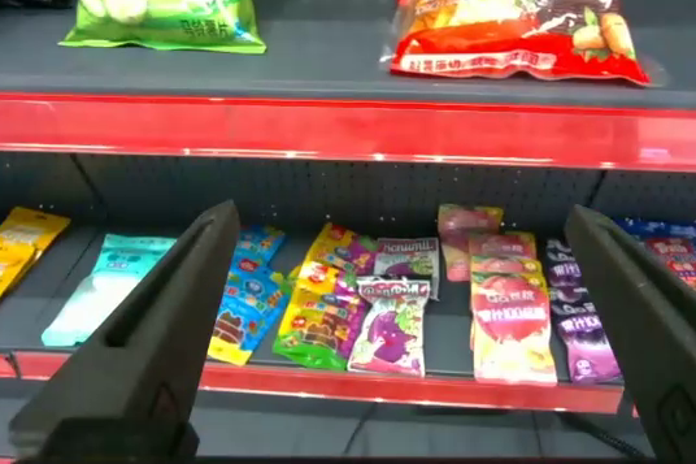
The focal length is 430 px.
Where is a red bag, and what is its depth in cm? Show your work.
Position in the image: (557, 37)
Opposite edges: (395, 31), (631, 41)
Span in pixels = √((631 − 395)² + (41 − 31)²) = 236 px
Physical span ≈ 16.1 cm
Distance from the camera = focal length × physical span ÷ span in pixels = 430 × 16.1 ÷ 236 = 29.3 cm
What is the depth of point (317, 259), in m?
0.698
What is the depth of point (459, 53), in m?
0.299
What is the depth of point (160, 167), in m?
0.716
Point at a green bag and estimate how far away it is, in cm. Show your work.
Position in the image: (161, 22)
Opposite edges: (75, 24), (256, 24)
Span in pixels = 256 − 75 = 181 px
Physical span ≈ 14.9 cm
Distance from the camera = focal length × physical span ÷ span in pixels = 430 × 14.9 ÷ 181 = 35.4 cm
